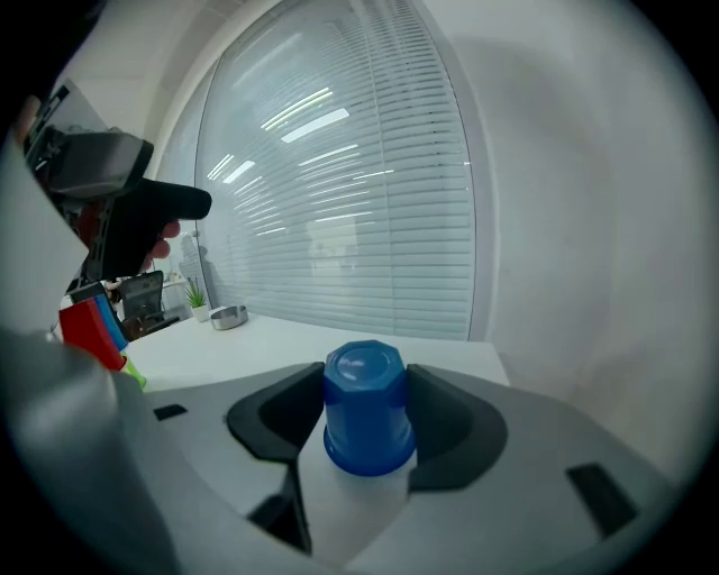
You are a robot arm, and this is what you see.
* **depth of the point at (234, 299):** 59.3 cm
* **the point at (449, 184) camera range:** 25.2 cm
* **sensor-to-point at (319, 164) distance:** 32.9 cm
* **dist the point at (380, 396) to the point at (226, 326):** 42.8 cm
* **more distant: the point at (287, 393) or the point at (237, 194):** The point at (237, 194)
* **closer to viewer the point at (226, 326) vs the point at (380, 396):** The point at (380, 396)
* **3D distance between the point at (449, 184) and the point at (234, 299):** 79.4 cm
